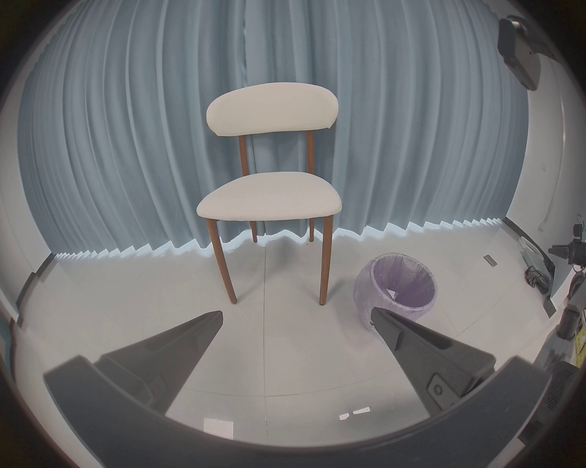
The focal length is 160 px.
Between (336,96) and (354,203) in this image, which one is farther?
(354,203)

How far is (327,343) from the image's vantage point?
48.0 centimetres

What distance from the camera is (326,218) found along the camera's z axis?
0.412 meters

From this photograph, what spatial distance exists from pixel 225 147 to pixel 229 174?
0.446ft

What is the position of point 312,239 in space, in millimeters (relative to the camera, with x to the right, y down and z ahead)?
(113, 32, 925)

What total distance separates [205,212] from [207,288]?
0.462 m

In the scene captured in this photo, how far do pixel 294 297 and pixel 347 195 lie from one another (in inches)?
24.30

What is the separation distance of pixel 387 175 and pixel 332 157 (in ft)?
1.184

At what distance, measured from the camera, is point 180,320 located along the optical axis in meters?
0.524

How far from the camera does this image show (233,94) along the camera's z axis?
44.0 centimetres

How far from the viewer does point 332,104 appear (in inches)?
17.30

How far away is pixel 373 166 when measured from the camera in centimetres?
69.6

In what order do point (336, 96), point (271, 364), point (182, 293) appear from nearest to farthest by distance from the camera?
point (271, 364)
point (336, 96)
point (182, 293)

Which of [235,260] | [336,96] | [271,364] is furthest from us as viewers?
[235,260]

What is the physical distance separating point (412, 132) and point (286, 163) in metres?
0.735

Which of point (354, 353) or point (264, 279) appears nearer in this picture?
point (354, 353)

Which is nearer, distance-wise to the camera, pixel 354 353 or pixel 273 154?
pixel 354 353

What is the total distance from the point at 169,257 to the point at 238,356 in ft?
2.482

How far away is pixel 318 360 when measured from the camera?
434 millimetres

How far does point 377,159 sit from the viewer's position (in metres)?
0.666

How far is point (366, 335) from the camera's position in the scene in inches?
19.40

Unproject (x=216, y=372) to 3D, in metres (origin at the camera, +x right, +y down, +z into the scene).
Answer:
(-0.252, 0.458, 0.385)

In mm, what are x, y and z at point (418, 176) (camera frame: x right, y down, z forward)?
(745, -345, 750)
